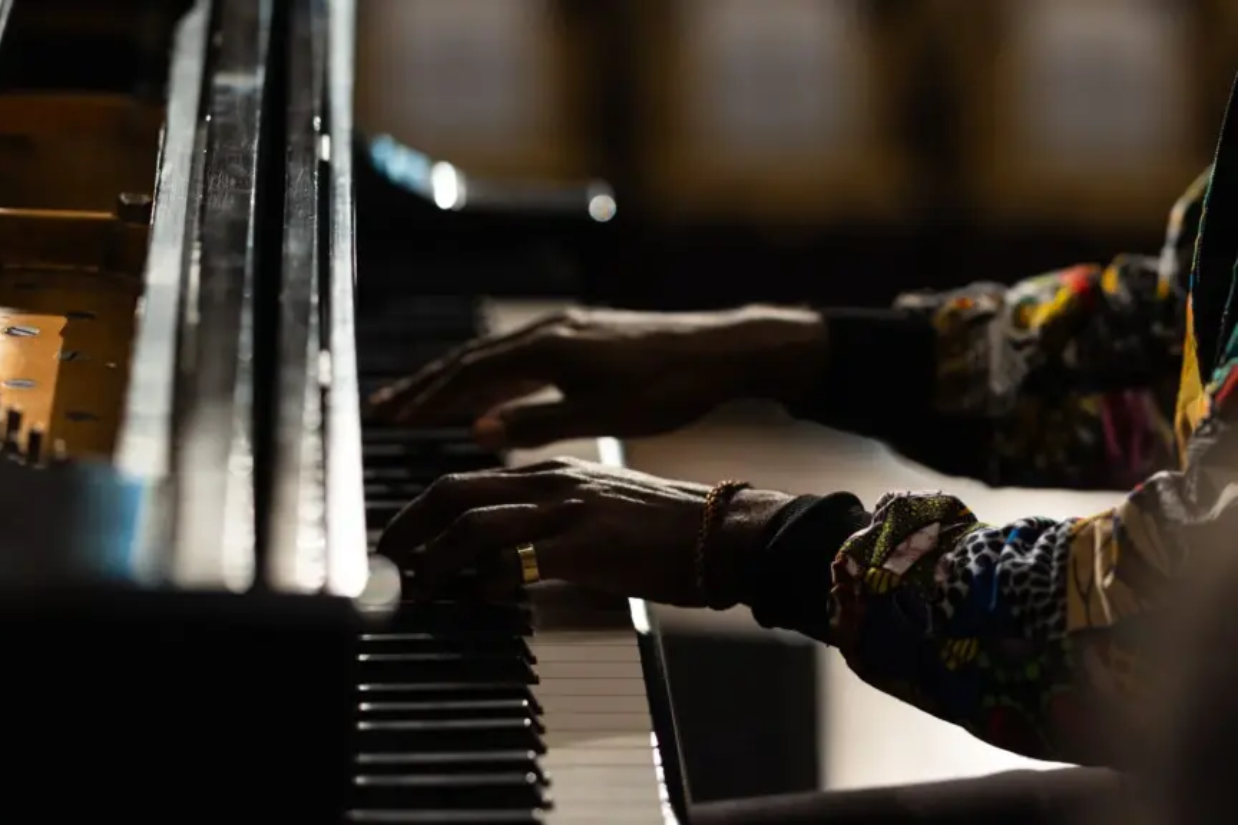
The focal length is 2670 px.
(1) Straight-line distance, point (943,360) to the piano key seen at (446,817)?
Solution: 2.0 ft.
(2) The white piano key seen at (589,671) — depth?
Solution: 4.2 ft.
(3) Give the 3D distance separating the patterned sleeve seen at (1068,365) and the shirt cuff seen at (874,368).
Solution: 0.4 ft.
(4) Camera-to-shirt cuff seen at (874,368) range?
Solution: 5.3 ft.
(5) How far is point (1122,620) from me, looking through this camera?
Solution: 3.9 ft.
